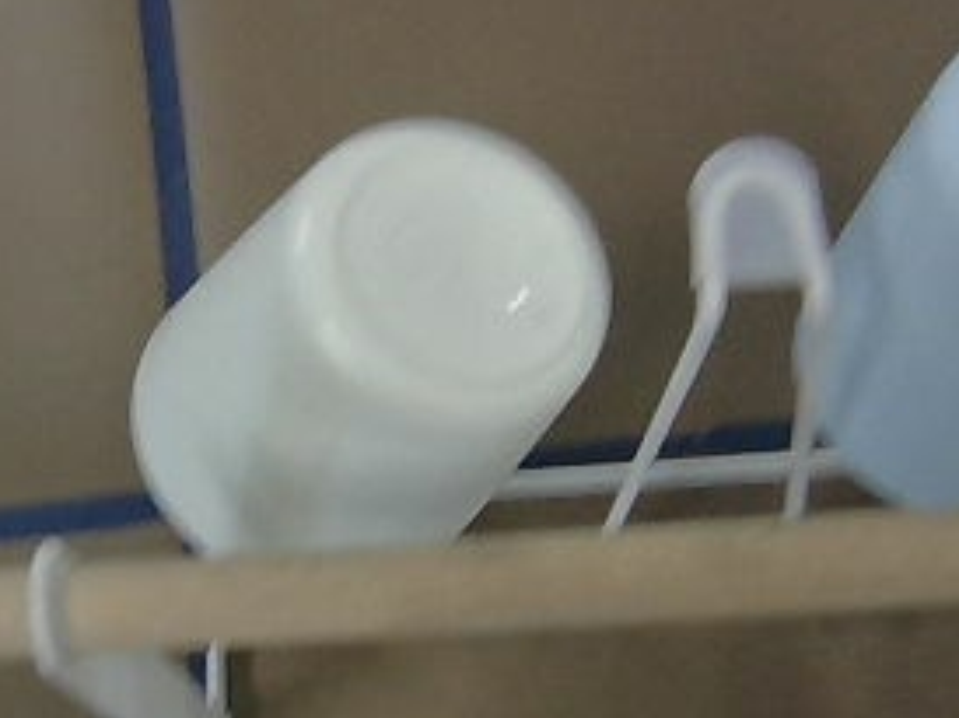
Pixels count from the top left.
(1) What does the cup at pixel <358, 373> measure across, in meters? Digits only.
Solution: 0.062
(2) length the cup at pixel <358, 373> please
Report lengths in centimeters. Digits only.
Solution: 9.8
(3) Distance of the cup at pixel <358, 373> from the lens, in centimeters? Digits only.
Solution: 26.3
